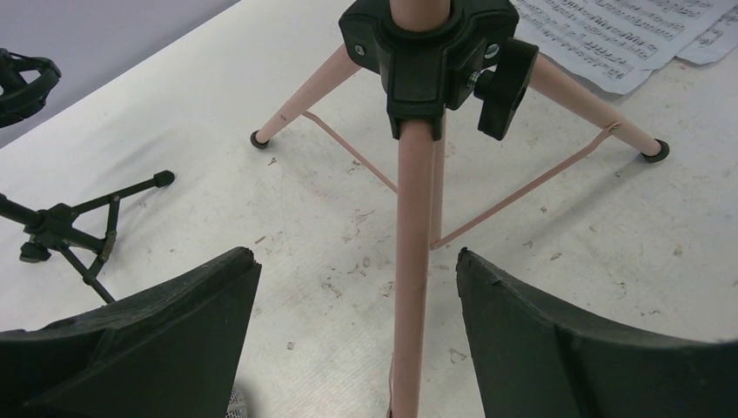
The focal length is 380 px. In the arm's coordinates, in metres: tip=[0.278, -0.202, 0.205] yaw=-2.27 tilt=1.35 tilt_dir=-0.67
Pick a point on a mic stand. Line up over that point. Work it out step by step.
Mic stand: pixel (55, 235)
Going straight down, the gripper lands at: (397, 333)
Error right in the image ≈ -0.293 m
Error up in the image ≈ 0.076 m
Image right, in the arm's axes = (cos(yaw), sin(yaw)) = (cos(-2.27), sin(-2.27)) = (-0.644, -0.765)
Image up, in the arm's axes = (-sin(yaw), cos(yaw)) = (0.765, -0.644)
Move = error right × image right + error up × image up = -0.293 × (-0.644, -0.765) + 0.076 × (0.765, -0.644) = (0.247, 0.175) m
Target = tip + move = (0.278, -0.202) + (0.247, 0.175) = (0.525, -0.027) m
Length of the move = √(0.247² + 0.175²) = 0.303 m
Lined up already (within 0.02 m)? 0.303 ≥ 0.02, so no
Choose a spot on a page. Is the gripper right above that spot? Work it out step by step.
Page: pixel (611, 39)
Going straight down, the gripper lands at: (397, 333)
Error right in the image ≈ 0.246 m
Error up in the image ≈ 0.303 m
Image right, in the arm's axes = (cos(yaw), sin(yaw)) = (cos(-2.27), sin(-2.27)) = (-0.644, -0.765)
Image up, in the arm's axes = (-sin(yaw), cos(yaw)) = (0.765, -0.644)
Move = error right × image right + error up × image up = 0.246 × (-0.644, -0.765) + 0.303 × (0.765, -0.644) = (0.073, -0.383) m
Target = tip + move = (0.278, -0.202) + (0.073, -0.383) = (0.351, -0.585) m
Length of the move = √(0.073² + (-0.383)²) = 0.390 m
Lined up (within 0.02 m)? 0.390 ≥ 0.02, so no
